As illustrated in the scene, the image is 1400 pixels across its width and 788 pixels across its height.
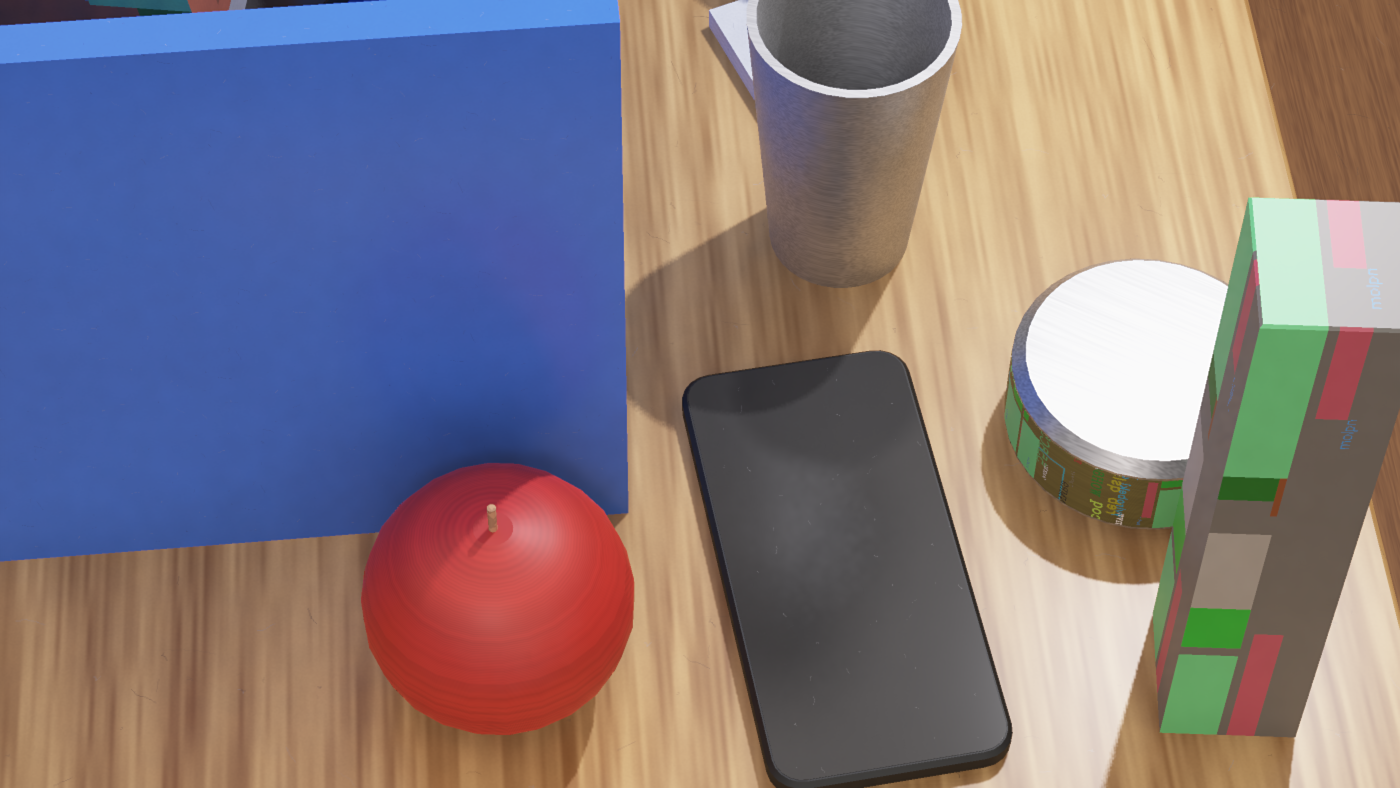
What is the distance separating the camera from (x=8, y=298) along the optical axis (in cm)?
86.0

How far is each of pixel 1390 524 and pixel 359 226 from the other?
1267 millimetres

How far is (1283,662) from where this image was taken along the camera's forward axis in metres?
0.89

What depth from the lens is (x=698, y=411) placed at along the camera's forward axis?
3.235ft

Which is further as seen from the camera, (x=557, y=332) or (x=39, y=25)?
(x=557, y=332)

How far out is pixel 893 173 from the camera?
0.98 m

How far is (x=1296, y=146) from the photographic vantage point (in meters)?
2.18

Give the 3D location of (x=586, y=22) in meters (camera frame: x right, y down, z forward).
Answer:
(-0.029, -0.094, 0.796)

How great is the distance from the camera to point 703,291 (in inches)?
40.35

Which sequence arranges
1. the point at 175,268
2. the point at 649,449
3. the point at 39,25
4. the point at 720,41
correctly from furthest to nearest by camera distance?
1. the point at 720,41
2. the point at 649,449
3. the point at 175,268
4. the point at 39,25

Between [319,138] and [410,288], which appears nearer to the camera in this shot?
[319,138]

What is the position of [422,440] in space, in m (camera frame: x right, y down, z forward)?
(-0.082, 0.014, 0.932)

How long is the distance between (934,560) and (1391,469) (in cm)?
113.0

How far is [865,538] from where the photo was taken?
0.96 metres

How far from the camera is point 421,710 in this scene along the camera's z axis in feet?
2.96

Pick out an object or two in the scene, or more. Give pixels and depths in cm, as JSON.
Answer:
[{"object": "cup", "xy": [843, 138], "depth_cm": 95.5}, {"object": "can", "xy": [1113, 386], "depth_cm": 96.0}]

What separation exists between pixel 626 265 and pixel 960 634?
7.03 inches

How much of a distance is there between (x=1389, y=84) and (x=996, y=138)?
1222 millimetres
